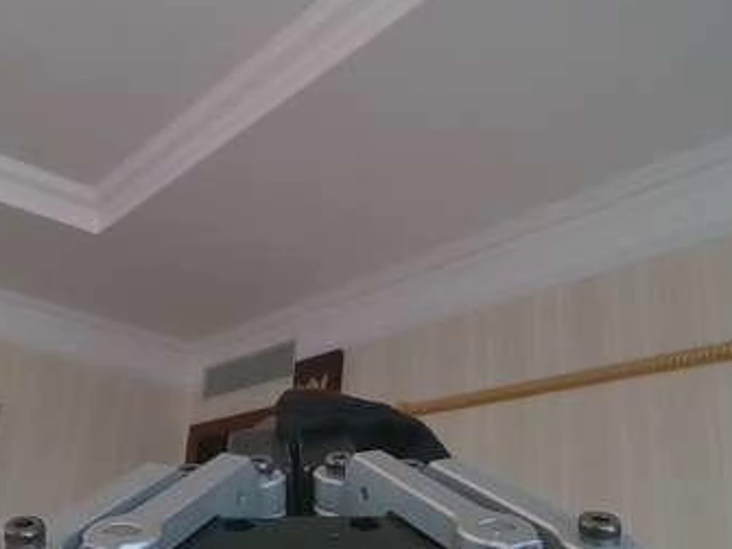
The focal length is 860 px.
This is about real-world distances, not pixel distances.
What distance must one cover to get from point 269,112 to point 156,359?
7.124 ft

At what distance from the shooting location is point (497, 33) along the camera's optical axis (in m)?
1.949

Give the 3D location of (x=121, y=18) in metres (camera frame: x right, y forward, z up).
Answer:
(-0.613, 2.082, 0.644)

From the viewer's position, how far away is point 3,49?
7.233 ft

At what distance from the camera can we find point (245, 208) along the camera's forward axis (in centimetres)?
280.5

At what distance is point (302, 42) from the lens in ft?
6.881

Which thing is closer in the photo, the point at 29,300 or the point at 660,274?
the point at 660,274

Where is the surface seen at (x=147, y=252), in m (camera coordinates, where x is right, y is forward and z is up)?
(-0.824, 3.172, 0.082)

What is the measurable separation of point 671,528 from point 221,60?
63.00 inches

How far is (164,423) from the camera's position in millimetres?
4070

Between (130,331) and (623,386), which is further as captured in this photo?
(130,331)

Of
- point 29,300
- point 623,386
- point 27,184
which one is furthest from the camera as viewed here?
point 29,300

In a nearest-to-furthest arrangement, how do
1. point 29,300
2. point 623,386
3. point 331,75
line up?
point 331,75 < point 623,386 < point 29,300

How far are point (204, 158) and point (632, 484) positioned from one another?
4.722ft

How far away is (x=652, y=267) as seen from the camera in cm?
243.5

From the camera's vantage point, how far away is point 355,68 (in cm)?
208.0

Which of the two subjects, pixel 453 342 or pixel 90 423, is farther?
pixel 90 423

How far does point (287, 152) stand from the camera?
244.8 cm

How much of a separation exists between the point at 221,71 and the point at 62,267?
145.5 cm

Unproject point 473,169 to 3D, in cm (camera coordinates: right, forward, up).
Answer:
(29.6, 251.4, 30.0)

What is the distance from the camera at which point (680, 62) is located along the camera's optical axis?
6.682 feet

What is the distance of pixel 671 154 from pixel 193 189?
137.5cm

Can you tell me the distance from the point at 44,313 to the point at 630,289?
2543 mm
